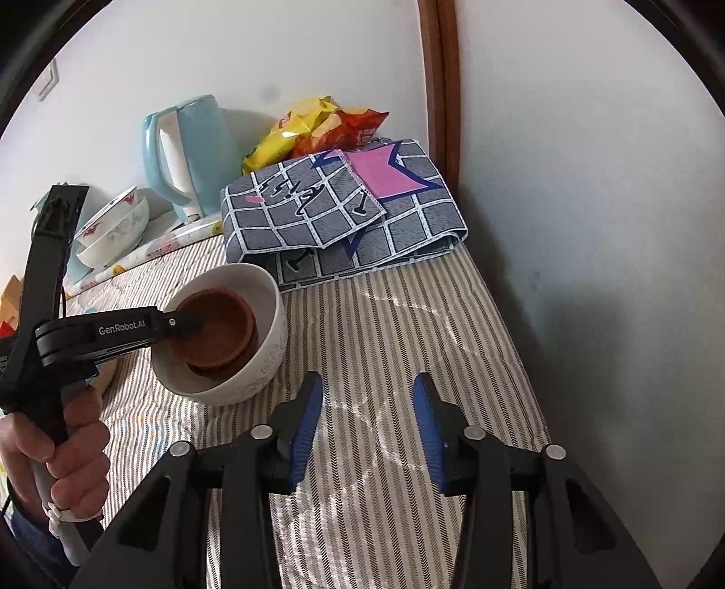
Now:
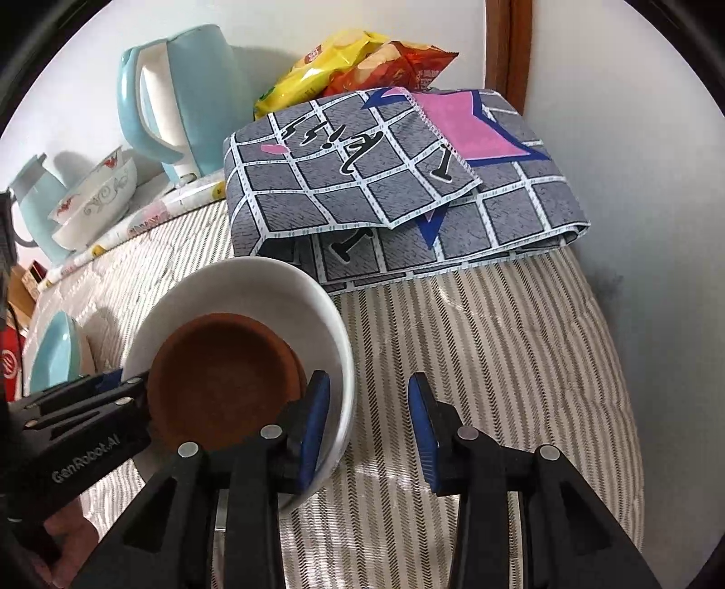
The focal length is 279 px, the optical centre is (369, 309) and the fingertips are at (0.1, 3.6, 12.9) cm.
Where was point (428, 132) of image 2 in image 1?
[353, 181]
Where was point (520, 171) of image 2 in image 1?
[415, 200]
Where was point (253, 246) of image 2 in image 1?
[238, 259]
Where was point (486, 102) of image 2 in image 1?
[402, 151]
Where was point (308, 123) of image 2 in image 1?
[276, 180]
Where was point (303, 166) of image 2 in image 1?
[272, 211]
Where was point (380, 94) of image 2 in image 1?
[323, 157]
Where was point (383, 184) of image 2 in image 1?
[321, 221]
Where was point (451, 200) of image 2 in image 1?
[363, 227]
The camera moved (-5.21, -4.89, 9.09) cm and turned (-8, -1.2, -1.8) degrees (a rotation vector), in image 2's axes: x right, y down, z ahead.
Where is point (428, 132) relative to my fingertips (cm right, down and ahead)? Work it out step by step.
Same point in image 1: (353, 181)
Lens distortion: too large to triangulate
Estimated depth ≈ 17.8 cm
Right of the camera ≈ 4.5 cm
Down from the camera ≈ -13.5 cm
From the fingertips = (right, down, depth) - fingertips = (4.5, -13.5, 17.8) - (0.1, 3.6, 12.9) = (4.4, -17.1, 4.9) cm
Would closing now pinch that exact spot? no
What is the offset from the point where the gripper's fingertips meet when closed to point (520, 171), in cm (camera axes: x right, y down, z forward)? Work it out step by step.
Same point in image 1: (415, 200)
Lens distortion: too large to triangulate
Estimated depth ≈ 16.4 cm
Right of the camera ≈ 11.0 cm
Down from the camera ≈ -10.1 cm
From the fingertips = (right, down, depth) - fingertips = (11.0, -10.1, 16.4) - (0.1, 3.6, 12.9) = (10.9, -13.7, 3.5) cm
Would closing now pinch that exact spot? no
